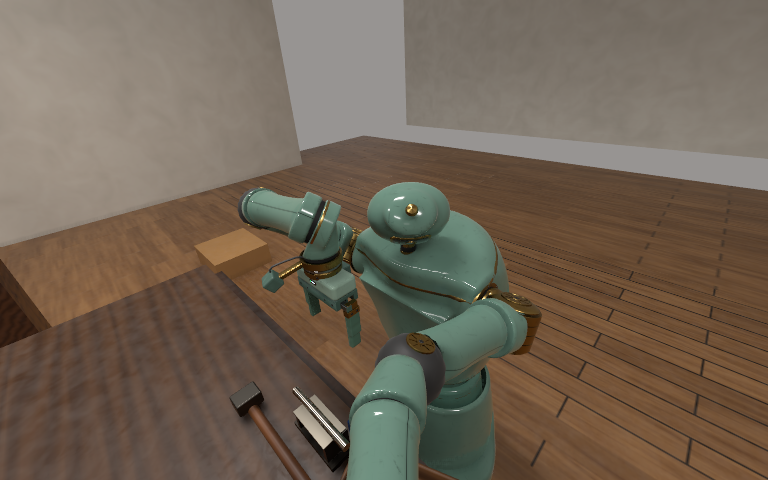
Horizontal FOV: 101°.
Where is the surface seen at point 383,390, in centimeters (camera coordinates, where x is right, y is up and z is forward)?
(-0.1, -15.1, 32.0)

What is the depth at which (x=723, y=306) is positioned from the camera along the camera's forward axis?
6.661 ft

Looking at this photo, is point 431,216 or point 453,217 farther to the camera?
point 453,217

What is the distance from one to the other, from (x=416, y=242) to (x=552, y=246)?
8.444 feet

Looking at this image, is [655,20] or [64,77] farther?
[655,20]

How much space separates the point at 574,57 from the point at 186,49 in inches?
241.17

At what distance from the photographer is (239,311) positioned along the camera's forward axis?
3.517 ft

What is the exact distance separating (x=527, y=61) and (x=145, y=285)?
7024mm

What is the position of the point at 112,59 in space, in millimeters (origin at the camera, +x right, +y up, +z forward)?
(-3094, 2057, 3621)

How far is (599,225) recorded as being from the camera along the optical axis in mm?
3070

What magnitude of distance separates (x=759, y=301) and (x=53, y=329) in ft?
11.989

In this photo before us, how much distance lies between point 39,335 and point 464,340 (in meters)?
1.364

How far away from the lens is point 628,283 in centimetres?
228.5

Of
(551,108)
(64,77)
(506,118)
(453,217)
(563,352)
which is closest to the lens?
(453,217)

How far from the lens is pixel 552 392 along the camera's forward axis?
1.584 metres

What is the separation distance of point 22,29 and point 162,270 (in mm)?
2832

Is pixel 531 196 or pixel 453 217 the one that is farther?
pixel 531 196

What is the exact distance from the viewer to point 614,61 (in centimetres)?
524.0

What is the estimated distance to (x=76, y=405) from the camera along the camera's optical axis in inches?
31.24

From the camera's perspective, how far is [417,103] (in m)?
8.272

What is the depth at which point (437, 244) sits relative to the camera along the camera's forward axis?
714 mm

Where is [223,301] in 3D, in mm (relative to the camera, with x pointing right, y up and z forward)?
(-568, -218, 1125)

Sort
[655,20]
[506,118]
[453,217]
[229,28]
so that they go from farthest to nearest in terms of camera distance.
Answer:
[506,118] > [655,20] > [229,28] > [453,217]
